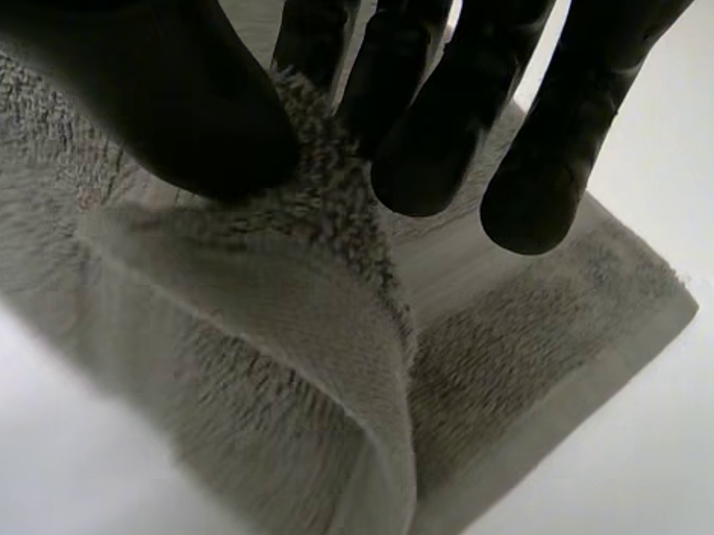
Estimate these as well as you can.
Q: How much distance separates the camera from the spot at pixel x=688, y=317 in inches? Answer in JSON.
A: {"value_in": 13.4}
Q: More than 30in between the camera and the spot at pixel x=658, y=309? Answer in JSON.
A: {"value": false}
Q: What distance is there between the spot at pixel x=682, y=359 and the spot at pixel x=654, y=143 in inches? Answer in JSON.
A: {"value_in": 7.4}
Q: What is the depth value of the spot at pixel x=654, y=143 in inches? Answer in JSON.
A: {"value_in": 17.4}
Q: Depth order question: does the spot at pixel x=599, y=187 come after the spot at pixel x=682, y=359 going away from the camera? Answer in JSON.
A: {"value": true}
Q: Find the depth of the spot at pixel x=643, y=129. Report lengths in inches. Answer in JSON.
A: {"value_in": 17.6}
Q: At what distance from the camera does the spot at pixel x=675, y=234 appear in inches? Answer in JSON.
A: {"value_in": 15.3}
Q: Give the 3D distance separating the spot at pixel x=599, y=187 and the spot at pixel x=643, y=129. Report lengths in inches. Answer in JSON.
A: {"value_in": 3.4}
